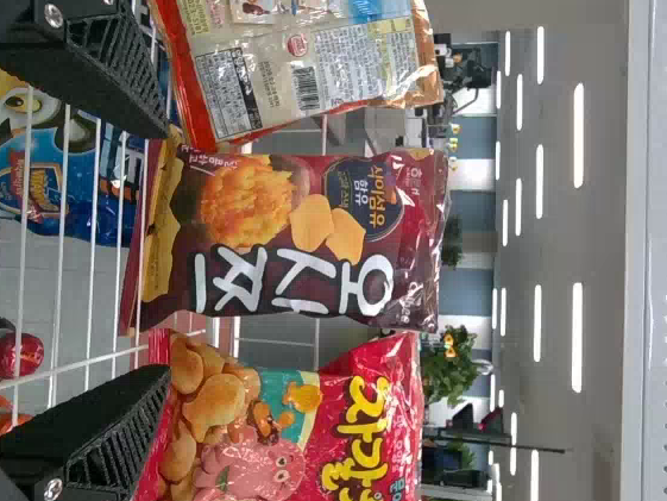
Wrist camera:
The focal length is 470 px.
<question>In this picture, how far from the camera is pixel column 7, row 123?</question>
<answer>approx. 36.7 centimeters</answer>
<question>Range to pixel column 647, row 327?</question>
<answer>approx. 33.8 centimeters</answer>
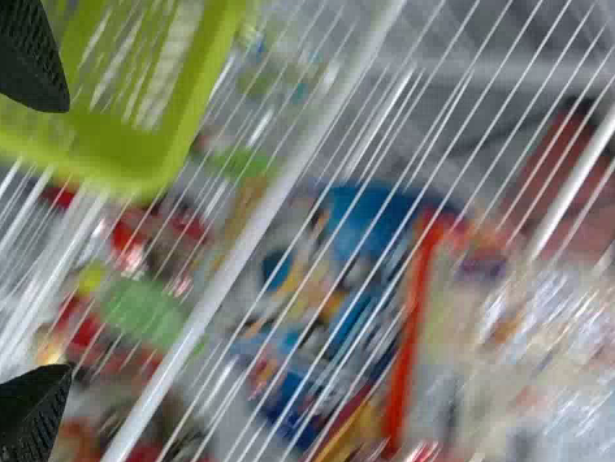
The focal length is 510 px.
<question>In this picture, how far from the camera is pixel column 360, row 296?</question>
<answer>approx. 45.8 centimeters</answer>
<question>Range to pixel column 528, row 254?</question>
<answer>approx. 33.6 centimeters</answer>
